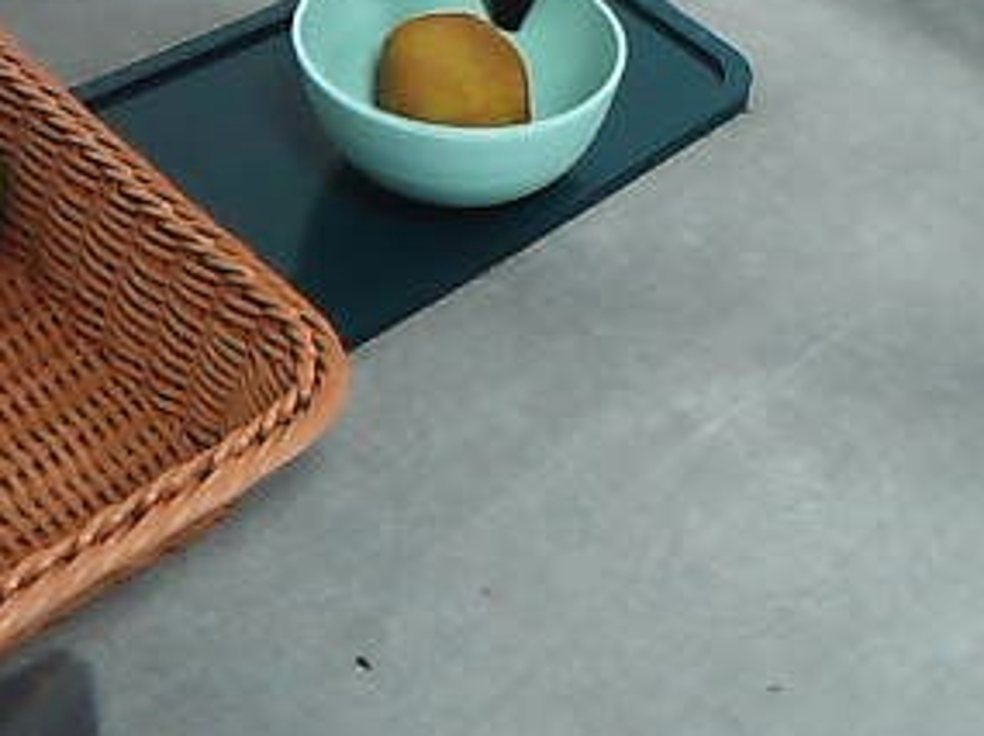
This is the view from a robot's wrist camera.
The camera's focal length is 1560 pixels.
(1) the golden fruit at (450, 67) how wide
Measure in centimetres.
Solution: ~5 cm
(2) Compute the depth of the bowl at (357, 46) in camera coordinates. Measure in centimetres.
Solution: ~60 cm
